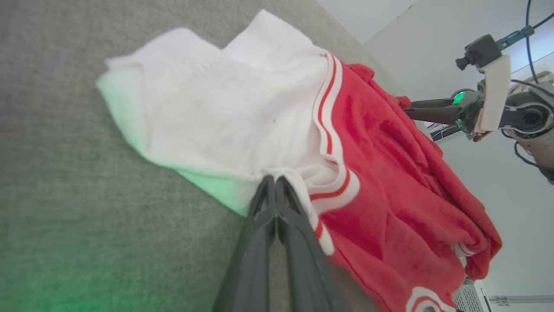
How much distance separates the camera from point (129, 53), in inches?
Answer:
3.3 in.
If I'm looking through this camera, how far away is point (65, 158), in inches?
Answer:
2.4 in.
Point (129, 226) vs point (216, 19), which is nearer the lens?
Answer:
Point (129, 226).
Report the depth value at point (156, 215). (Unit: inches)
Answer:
2.9 in.
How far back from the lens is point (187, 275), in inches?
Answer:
2.9 in.
